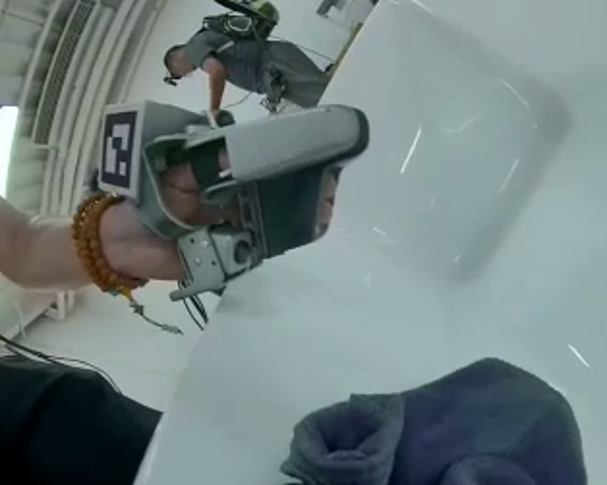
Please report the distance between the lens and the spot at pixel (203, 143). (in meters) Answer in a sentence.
Seen from the camera, the spot at pixel (203, 143) lies at a depth of 0.199 meters.
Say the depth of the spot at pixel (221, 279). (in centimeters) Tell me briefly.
The spot at pixel (221, 279) sits 22.4 centimeters from the camera.
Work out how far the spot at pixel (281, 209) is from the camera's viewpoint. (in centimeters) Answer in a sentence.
The estimated depth of the spot at pixel (281, 209) from the camera is 23.6 centimeters.
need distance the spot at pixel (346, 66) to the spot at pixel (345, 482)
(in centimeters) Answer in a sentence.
Taking depth into account, the spot at pixel (346, 66) and the spot at pixel (345, 482) are 78.2 centimeters apart.
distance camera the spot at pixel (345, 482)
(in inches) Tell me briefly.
The spot at pixel (345, 482) sits 2.9 inches from the camera.
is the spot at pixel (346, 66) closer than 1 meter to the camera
yes
